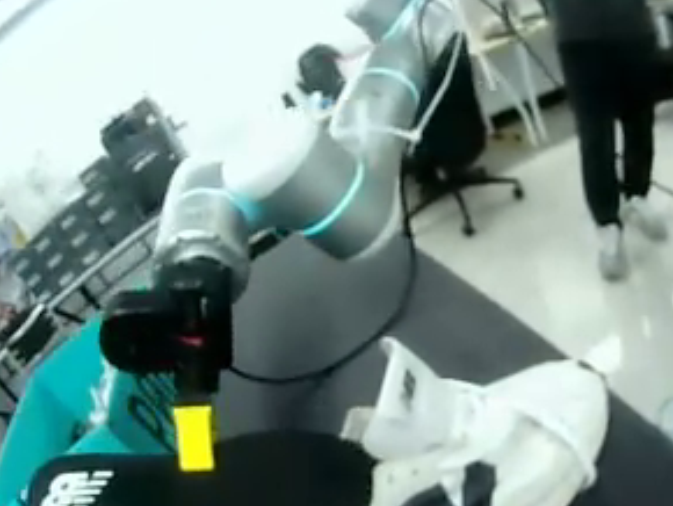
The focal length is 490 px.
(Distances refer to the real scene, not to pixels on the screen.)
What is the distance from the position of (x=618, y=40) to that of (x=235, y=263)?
1.378 m

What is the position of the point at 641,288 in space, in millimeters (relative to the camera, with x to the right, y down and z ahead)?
(1026, 91, 1433)

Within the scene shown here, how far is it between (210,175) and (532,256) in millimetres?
1696

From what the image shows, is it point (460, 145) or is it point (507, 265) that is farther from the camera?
point (460, 145)

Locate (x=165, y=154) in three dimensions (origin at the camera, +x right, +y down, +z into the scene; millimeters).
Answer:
(-1004, -592, 2699)

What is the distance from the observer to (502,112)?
3514 mm

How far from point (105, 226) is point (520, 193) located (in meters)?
2.350

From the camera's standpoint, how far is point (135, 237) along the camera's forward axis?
2713 mm

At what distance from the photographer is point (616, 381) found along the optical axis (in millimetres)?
1157

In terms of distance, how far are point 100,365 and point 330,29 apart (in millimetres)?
2848

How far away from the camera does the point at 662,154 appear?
219.6 centimetres

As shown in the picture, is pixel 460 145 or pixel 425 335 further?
pixel 460 145

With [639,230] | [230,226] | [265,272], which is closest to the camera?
[230,226]

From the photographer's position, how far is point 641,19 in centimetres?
119.0

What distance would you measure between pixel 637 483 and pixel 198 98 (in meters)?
3.184

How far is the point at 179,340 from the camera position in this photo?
0.353m

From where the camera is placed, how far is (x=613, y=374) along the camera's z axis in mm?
1183

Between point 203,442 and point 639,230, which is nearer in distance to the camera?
point 203,442

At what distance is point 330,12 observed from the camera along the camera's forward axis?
3042 millimetres

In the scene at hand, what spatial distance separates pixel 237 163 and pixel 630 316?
4.529 feet

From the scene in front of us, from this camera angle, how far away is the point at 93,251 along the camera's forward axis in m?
2.718

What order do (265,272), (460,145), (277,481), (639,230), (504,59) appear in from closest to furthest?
(277,481)
(265,272)
(639,230)
(460,145)
(504,59)

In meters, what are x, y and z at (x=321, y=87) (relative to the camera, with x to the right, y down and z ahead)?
(-0.141, -1.047, 2.996)
